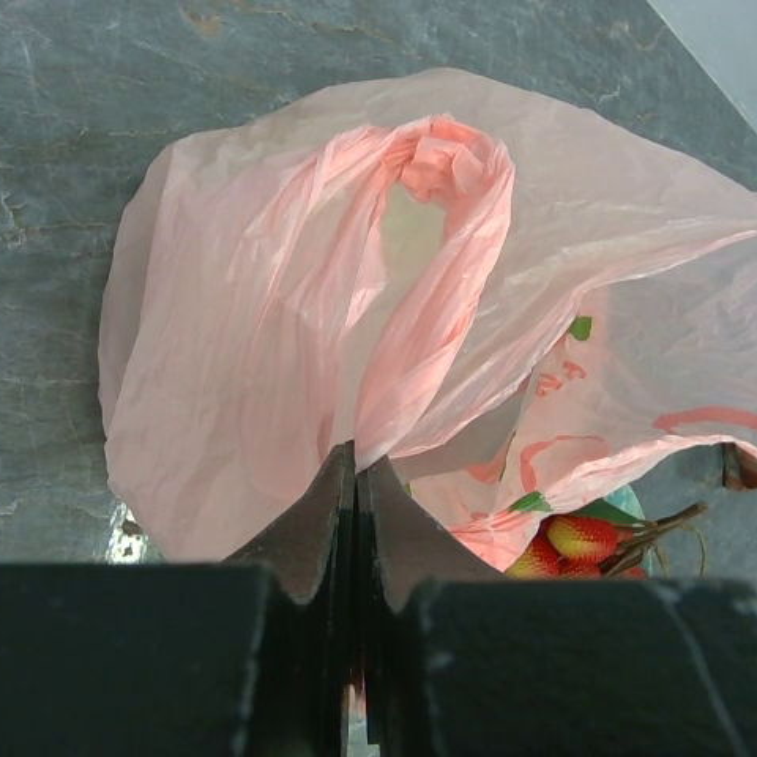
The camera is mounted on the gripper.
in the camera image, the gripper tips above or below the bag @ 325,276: below
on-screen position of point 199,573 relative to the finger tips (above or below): below
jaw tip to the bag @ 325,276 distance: 45mm
